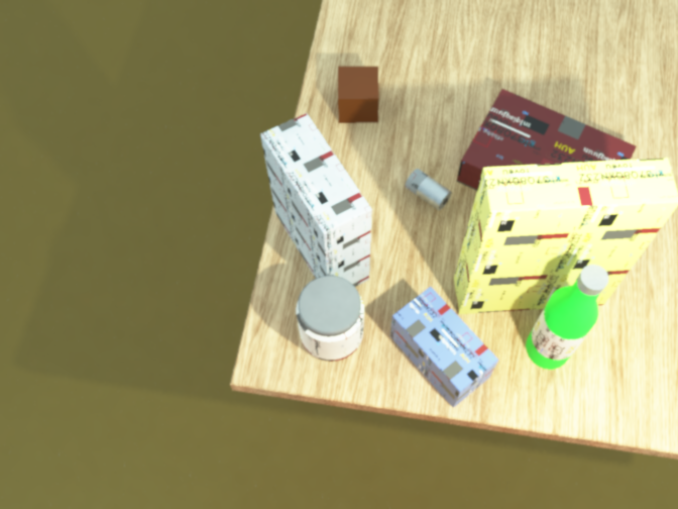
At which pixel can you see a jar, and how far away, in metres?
(330, 318), 0.961 metres

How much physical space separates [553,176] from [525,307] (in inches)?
11.04

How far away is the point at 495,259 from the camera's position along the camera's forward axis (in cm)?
91.5

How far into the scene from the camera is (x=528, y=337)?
1.042 meters

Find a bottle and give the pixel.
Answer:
(566, 319)

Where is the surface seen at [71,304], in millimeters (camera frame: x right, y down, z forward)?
(-682, 127, 2053)

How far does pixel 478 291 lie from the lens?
1.000 m

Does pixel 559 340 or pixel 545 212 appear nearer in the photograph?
pixel 545 212

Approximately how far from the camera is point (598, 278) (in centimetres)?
83.7

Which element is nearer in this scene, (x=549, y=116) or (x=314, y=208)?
(x=314, y=208)

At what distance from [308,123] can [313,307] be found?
22.5cm

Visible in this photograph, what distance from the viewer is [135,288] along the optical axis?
2.069 metres

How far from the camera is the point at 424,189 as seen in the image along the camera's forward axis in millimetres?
1123

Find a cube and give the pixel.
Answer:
[358, 94]

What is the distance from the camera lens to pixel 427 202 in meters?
1.134

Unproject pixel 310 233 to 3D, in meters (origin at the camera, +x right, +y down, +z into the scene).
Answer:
(-0.035, -0.026, 0.978)

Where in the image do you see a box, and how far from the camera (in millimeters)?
[318,201], 920 millimeters

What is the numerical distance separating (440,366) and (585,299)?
19.9cm

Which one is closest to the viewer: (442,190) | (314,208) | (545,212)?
(545,212)

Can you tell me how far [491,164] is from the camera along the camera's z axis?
3.625ft

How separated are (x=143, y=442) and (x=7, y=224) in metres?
0.724
